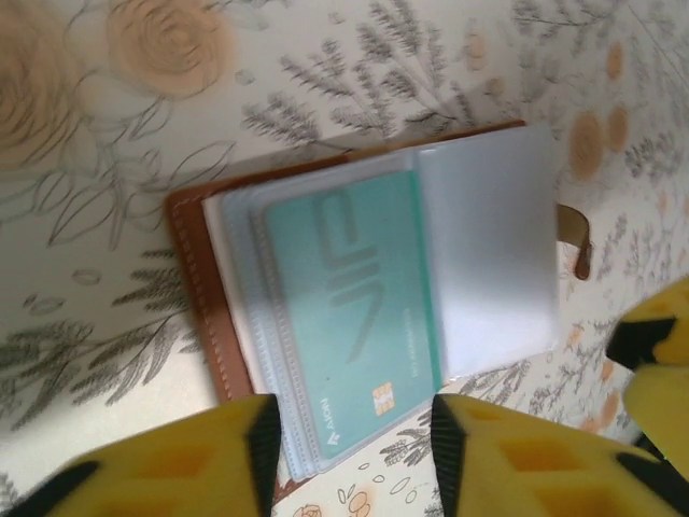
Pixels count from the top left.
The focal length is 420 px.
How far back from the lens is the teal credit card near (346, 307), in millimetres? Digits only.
135
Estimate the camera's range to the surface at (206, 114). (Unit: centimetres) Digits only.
11
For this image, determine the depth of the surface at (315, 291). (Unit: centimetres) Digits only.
13
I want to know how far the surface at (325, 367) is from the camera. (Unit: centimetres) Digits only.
13
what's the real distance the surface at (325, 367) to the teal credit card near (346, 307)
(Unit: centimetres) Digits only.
2
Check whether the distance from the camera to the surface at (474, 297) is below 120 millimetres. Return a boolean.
False
